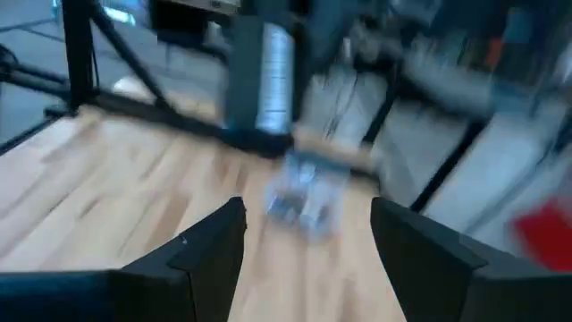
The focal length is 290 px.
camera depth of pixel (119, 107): 67.5 centimeters
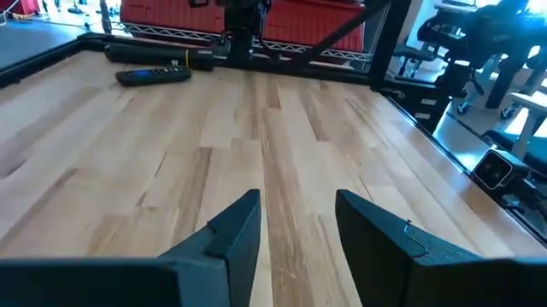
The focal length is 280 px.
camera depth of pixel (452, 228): 29.6 centimeters
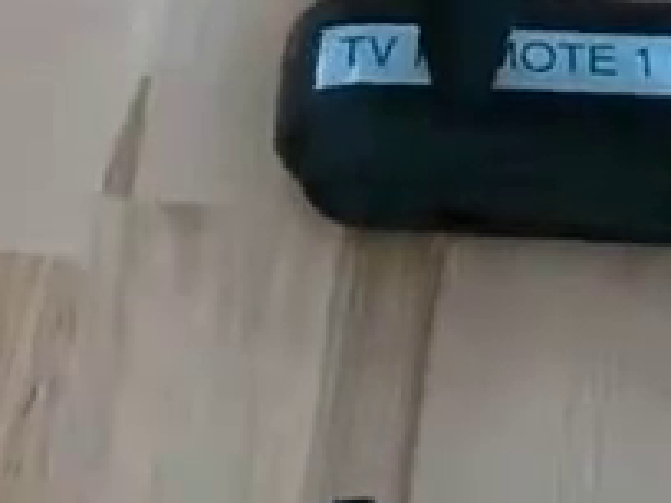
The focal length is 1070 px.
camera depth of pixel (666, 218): 18.1 centimeters
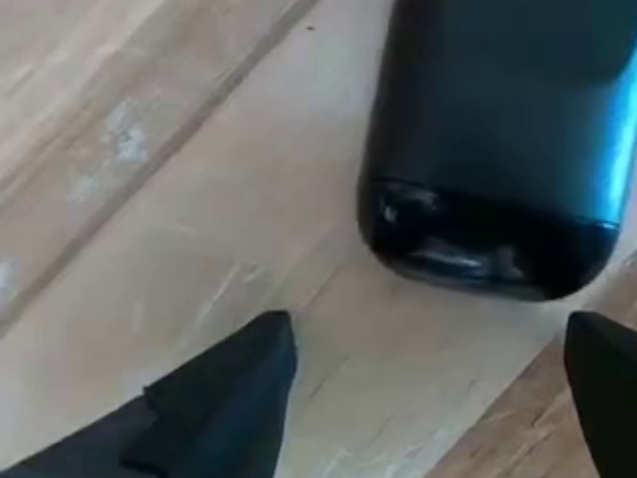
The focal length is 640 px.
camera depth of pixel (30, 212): 10.5 centimeters
